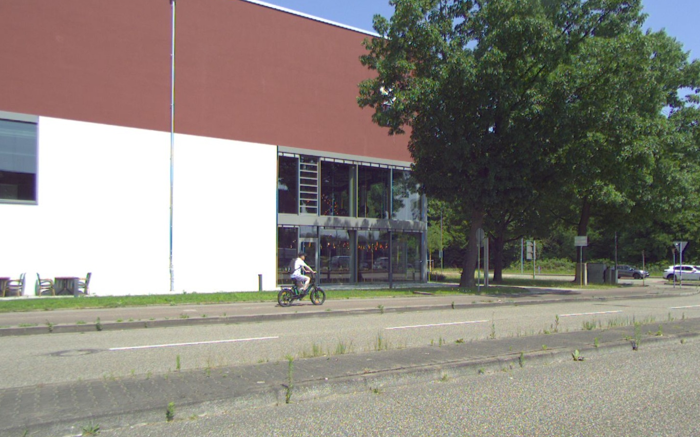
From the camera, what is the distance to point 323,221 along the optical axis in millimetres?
28016

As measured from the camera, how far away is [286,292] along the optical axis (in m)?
15.8

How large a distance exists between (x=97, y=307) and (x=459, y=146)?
1517 cm

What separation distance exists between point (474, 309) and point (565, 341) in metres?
8.08

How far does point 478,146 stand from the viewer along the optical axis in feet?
77.7

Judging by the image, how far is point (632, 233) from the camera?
74284 millimetres

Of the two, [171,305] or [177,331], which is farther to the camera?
[171,305]

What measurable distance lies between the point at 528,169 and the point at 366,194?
44.2 feet

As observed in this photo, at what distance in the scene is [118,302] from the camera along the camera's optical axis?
581 inches

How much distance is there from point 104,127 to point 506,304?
60.3 feet

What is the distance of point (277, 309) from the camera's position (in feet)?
46.7

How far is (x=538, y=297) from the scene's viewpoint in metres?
19.9

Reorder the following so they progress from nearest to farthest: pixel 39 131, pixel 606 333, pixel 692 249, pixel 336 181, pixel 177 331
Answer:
pixel 606 333 < pixel 177 331 < pixel 39 131 < pixel 336 181 < pixel 692 249

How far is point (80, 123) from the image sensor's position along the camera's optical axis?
22.1 meters

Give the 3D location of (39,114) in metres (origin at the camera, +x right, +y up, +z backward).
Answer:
(-12.95, 4.18, -21.29)

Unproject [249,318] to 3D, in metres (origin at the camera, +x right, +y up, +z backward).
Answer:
(-2.70, -2.58, -13.40)

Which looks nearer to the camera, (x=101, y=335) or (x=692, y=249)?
(x=101, y=335)

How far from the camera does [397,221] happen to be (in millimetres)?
30625

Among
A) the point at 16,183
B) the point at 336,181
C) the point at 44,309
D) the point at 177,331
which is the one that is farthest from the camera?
the point at 16,183

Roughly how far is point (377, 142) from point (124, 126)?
1391 cm

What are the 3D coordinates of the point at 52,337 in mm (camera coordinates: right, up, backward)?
(-5870, -2248, -9824)

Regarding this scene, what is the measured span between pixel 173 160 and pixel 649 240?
222 ft

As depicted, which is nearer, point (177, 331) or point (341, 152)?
point (177, 331)
